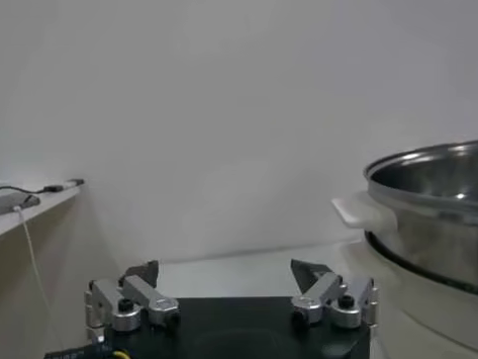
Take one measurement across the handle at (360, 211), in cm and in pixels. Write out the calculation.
Physical size ≈ 5.2 cm
Edge pixels: (337, 211), (392, 211)
Size in the image = 392 − 337 = 55 px
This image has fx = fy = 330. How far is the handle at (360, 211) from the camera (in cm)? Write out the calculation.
Distance from the camera = focal length × physical size ÷ size in the image = 330 × 5.2 ÷ 55 = 31.2 cm
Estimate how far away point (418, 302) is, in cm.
30.1
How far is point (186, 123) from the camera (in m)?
0.68
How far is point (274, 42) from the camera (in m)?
0.64
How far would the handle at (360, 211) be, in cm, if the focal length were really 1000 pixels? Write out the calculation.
Distance from the camera = focal length × physical size ÷ size in the image = 1000 × 5.2 ÷ 55 = 94.5 cm
